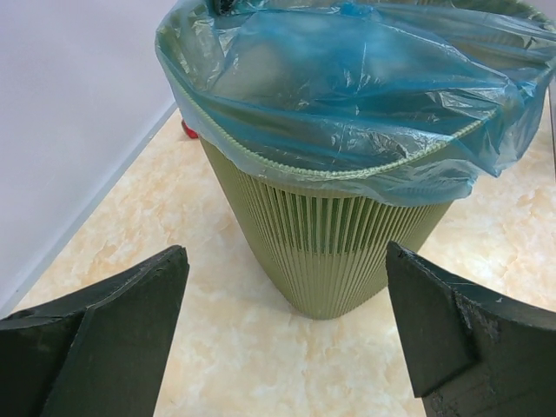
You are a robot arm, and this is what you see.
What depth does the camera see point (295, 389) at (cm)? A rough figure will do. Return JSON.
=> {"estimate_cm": 38}
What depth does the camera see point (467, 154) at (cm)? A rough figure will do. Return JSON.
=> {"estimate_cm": 19}
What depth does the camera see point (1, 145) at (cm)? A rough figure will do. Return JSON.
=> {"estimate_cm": 47}
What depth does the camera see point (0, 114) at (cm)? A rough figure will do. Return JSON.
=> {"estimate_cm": 46}
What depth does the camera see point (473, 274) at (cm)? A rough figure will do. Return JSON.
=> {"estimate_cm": 43}
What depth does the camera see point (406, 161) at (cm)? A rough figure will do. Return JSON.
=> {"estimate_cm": 18}
